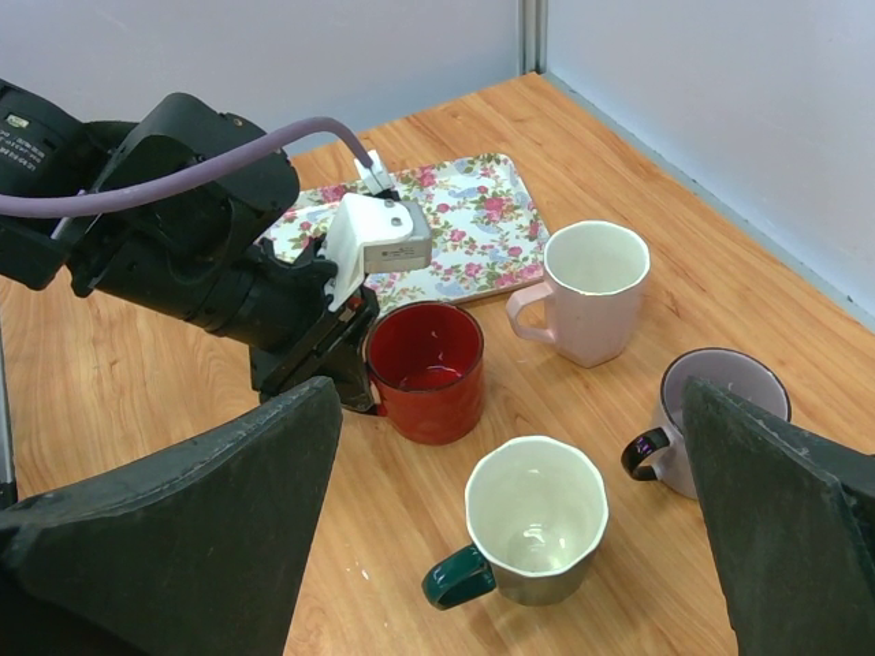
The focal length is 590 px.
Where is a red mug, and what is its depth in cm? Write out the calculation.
Location: (424, 345)
Opposite edges: (423, 302), (427, 443)
Size in pixels = sqrt((427 - 423)^2 + (443 - 302)^2) = 141 px
Physical size: about 11.2 cm
Depth = focal length * physical size / size in pixels = 590 * 11.2 / 141 = 46.9 cm
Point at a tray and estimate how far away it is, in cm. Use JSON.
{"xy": [469, 192], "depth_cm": 68.1}
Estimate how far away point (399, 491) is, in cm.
46.1
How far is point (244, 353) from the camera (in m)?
0.548
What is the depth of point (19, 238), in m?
0.257
